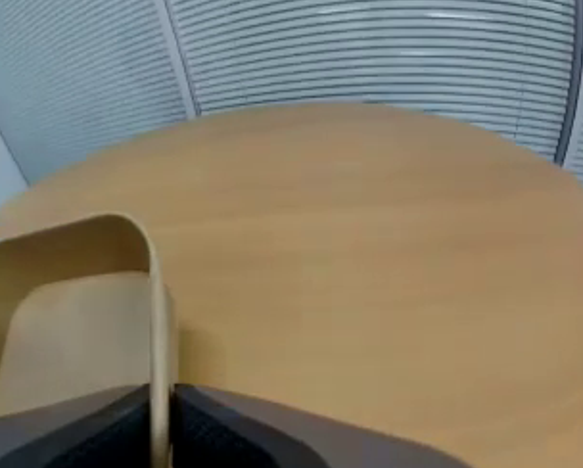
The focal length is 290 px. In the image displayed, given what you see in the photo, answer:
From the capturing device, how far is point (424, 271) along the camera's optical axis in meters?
0.240

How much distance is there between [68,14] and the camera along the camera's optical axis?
2.050 feet

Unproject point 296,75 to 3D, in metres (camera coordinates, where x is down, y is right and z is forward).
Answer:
(-0.417, 0.033, 0.750)

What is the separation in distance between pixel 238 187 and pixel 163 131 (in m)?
0.437

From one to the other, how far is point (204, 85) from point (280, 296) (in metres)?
0.774

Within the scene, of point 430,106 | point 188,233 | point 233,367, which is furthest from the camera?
point 430,106

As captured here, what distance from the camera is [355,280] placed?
0.235 m

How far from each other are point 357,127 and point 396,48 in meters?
0.348

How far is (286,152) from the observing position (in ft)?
1.476

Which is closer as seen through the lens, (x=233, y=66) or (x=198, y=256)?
(x=198, y=256)

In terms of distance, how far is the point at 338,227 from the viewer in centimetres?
29.1

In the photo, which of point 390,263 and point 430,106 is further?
point 430,106

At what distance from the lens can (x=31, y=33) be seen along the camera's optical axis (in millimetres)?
648

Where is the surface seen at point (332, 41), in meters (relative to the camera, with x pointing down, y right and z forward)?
(-0.473, 0.130, 0.689)

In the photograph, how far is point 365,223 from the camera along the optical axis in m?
0.294

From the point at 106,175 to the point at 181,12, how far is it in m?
0.537

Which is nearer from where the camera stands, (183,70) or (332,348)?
(332,348)

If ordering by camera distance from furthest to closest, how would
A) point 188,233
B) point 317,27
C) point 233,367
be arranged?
point 317,27 → point 188,233 → point 233,367

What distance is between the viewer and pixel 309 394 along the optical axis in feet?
0.533

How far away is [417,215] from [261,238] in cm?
15.5

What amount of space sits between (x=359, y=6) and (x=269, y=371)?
795mm

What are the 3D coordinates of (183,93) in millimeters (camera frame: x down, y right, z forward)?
(-434, -299, 787)

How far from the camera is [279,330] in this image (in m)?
0.199
